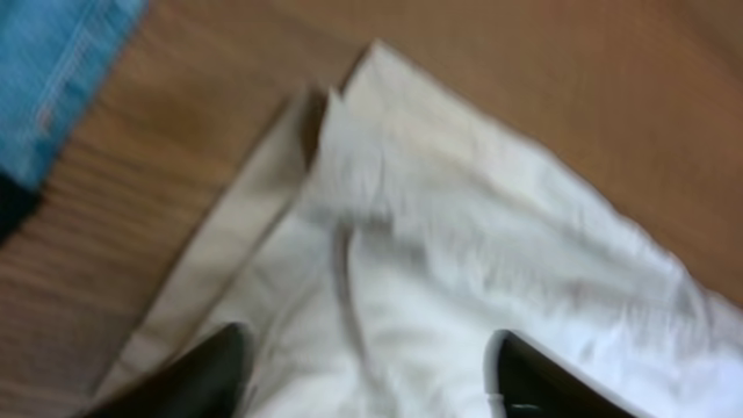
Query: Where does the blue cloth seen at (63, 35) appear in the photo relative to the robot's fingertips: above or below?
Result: above
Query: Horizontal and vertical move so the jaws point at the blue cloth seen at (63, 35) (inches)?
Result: left: 5.1; up: 2.7
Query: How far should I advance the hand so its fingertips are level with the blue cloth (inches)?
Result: 4.0
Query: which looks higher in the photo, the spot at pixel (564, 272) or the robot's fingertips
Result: the spot at pixel (564, 272)
